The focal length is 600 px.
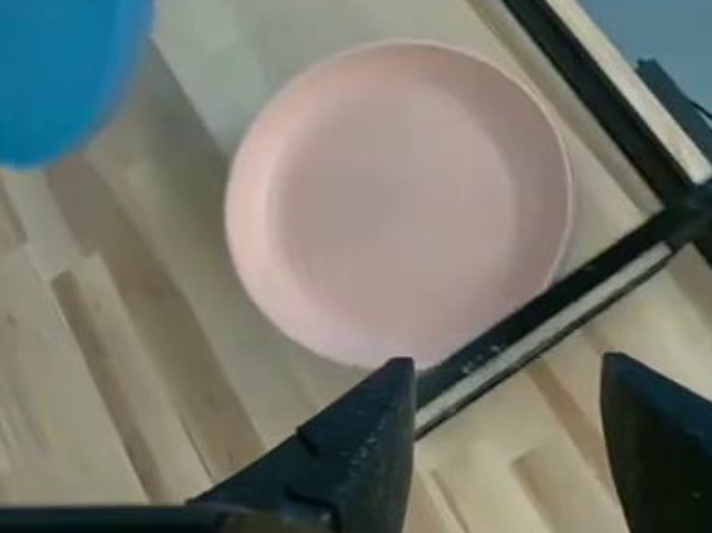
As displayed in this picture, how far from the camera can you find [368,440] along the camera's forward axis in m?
0.07

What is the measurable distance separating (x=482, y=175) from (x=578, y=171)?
0.06 m

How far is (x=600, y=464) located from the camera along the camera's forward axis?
1.166 feet

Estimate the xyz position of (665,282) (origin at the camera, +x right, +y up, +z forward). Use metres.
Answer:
(0.205, -0.010, 0.370)

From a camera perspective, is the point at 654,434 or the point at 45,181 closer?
the point at 654,434

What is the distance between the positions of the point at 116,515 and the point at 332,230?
0.33m

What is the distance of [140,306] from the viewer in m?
0.47

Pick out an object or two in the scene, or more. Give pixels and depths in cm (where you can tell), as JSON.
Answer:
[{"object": "black rod", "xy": [589, 298]}, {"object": "pink plate", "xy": [398, 195], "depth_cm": 36.0}]

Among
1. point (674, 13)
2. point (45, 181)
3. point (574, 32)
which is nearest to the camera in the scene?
point (574, 32)

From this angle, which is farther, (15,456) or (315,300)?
(15,456)

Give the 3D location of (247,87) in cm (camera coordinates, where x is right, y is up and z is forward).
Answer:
(-7.3, 12.4, 43.3)

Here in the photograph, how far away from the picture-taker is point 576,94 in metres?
0.41

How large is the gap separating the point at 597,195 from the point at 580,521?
0.20 m

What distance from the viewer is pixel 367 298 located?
0.35 meters

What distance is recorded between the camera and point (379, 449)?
7.4 centimetres

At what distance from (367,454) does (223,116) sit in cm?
39.5

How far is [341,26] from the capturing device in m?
0.42

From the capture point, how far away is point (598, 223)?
0.35 meters
